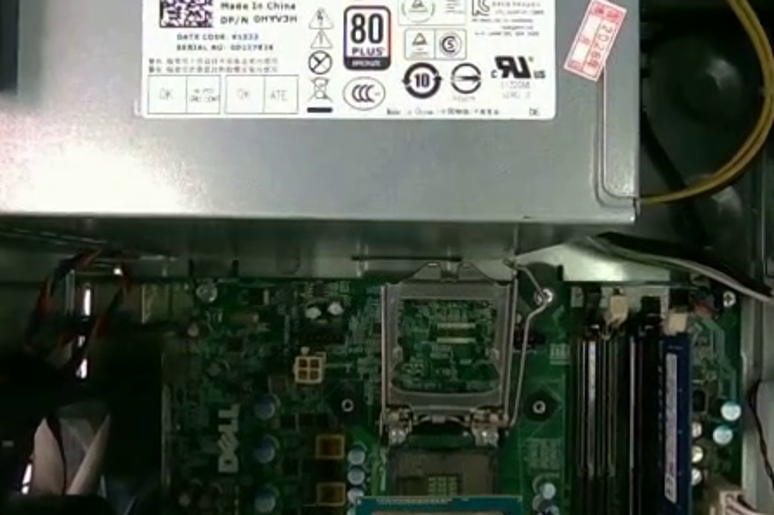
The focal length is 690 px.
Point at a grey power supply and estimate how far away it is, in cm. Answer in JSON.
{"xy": [308, 39], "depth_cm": 12.8}
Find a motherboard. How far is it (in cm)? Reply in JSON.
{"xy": [370, 434], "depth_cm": 26.8}
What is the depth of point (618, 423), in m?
0.264
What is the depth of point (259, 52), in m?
0.128
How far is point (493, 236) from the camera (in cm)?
16.1
